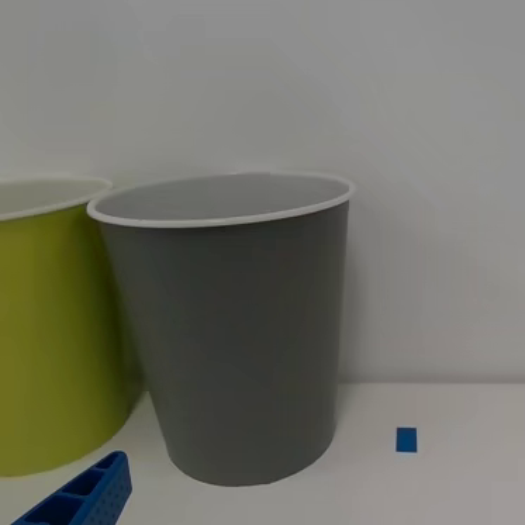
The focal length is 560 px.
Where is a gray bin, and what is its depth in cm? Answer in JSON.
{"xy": [235, 315], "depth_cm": 39.0}
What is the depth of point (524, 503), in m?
0.429
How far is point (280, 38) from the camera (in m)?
0.487
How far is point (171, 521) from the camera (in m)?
0.421
